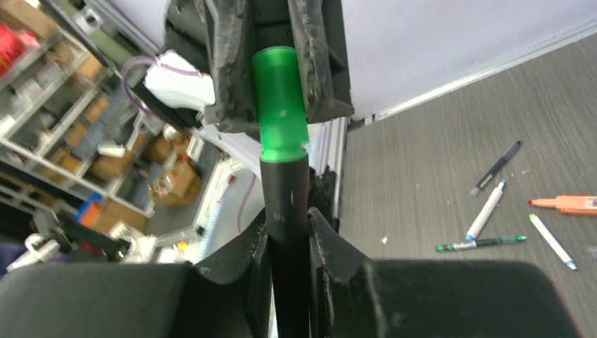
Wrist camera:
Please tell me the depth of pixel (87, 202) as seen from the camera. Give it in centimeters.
Approx. 350.5 cm
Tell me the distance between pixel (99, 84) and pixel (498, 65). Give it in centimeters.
Approx. 419.5 cm
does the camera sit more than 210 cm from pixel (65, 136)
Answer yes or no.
Yes
